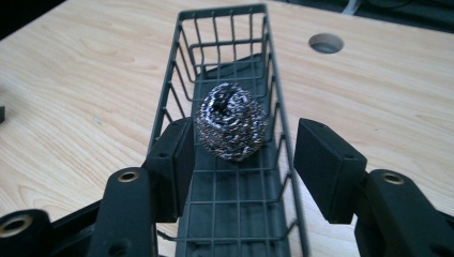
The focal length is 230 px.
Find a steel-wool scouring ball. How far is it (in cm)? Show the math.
Location: (230, 115)
Edges: (206, 96), (255, 151)
Apparent span = sqrt((255 - 206)^2 + (151 - 96)^2) = 74 px
True span ≈ 5.5 cm
Depth = focal length * true span / apparent span = 230 * 5.5 / 74 = 17.1 cm
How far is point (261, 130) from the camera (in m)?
0.18
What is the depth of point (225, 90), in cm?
17.2
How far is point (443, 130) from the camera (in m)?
0.25
